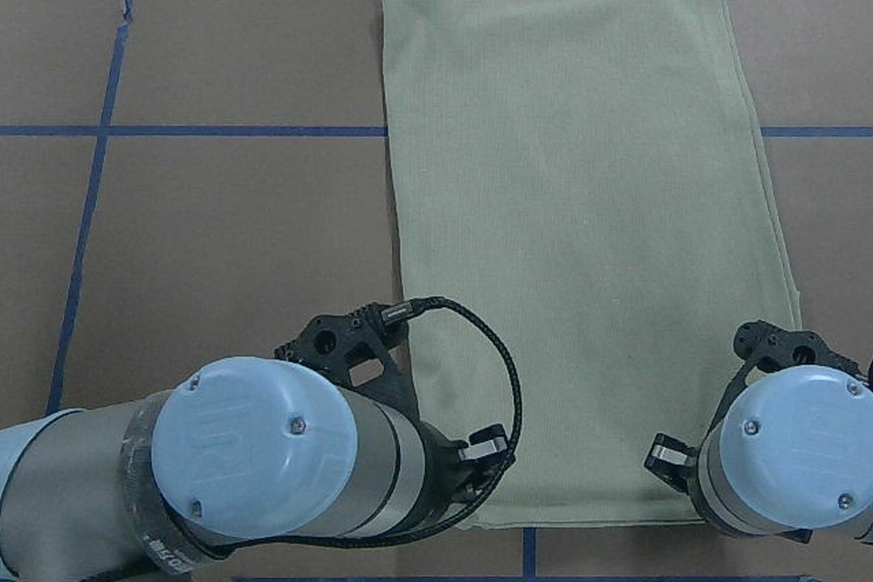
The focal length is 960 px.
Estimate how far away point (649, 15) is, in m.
0.94
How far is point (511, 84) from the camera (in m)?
0.90
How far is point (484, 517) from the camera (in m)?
0.77
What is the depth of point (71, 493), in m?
0.43
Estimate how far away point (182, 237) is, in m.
0.86
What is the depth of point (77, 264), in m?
0.85
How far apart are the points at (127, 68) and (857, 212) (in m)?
0.70
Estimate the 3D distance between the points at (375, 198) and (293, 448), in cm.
48.9
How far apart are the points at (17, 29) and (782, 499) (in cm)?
86.2
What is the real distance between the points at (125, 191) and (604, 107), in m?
0.45
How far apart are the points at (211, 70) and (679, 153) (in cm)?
45.7
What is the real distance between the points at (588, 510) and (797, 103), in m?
0.43
